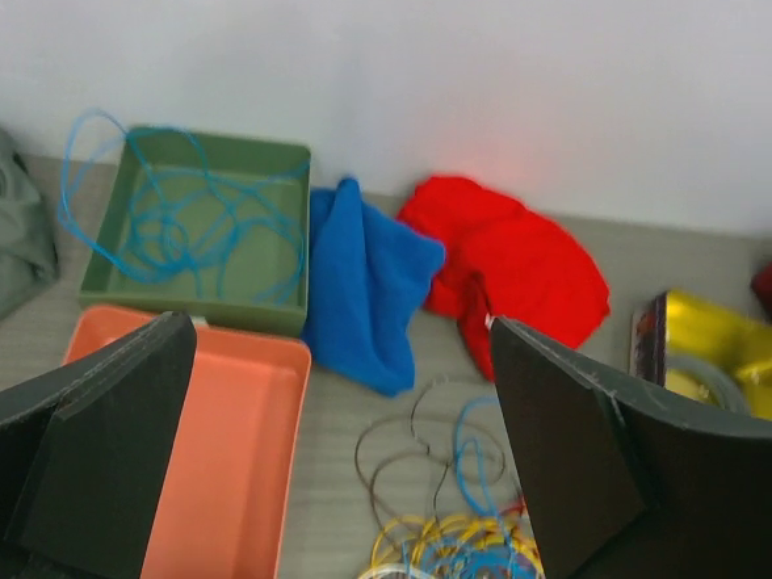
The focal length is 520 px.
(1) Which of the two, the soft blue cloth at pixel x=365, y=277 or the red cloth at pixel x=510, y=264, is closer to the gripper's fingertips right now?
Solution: The soft blue cloth
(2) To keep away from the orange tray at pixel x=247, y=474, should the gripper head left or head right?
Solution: Right
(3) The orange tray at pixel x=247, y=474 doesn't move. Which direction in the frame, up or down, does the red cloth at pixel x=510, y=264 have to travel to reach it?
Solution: Down
